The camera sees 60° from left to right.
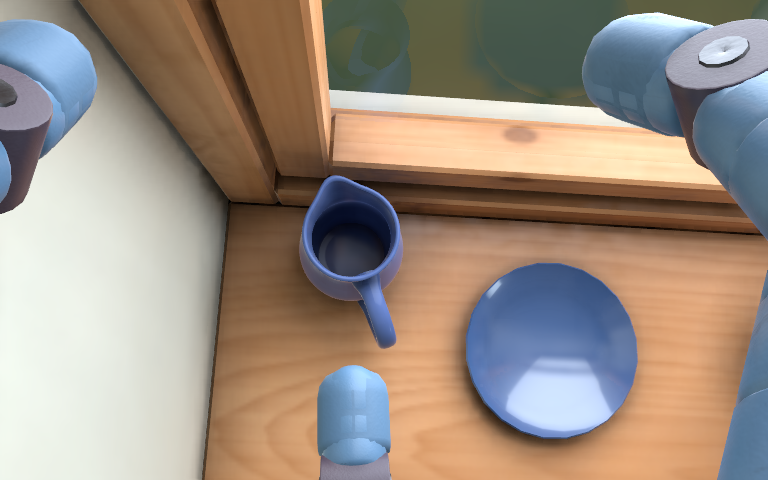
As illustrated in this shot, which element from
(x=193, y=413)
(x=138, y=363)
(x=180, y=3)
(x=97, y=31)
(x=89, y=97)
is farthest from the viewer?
(x=193, y=413)

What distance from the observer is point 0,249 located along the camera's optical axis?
0.196 meters

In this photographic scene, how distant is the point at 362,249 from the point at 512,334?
0.132m

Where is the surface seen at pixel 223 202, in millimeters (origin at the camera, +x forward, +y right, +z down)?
(509, -123, -29)

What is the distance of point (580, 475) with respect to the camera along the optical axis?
496mm

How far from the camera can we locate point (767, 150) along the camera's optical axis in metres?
0.080

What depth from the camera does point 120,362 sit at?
0.304 metres

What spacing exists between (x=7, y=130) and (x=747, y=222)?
0.530 meters

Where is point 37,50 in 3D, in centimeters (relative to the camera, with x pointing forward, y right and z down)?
(10.1, -5.3, -2.9)

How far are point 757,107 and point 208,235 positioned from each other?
41.7 centimetres

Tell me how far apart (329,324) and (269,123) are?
0.185 m

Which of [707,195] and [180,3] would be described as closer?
[180,3]

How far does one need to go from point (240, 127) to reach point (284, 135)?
45 mm

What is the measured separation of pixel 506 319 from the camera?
0.512 m

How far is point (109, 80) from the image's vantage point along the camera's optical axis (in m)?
0.271

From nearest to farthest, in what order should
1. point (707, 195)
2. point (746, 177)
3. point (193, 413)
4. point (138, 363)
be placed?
1. point (746, 177)
2. point (138, 363)
3. point (193, 413)
4. point (707, 195)

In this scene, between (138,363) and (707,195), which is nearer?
(138,363)

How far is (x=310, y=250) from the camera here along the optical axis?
41.8 centimetres

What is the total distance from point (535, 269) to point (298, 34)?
297 mm

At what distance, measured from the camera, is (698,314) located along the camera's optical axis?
20.58 inches

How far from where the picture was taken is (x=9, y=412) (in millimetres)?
207

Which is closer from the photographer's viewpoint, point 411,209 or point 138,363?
point 138,363

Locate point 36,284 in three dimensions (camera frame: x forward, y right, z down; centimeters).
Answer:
(22.0, -11.5, 1.5)
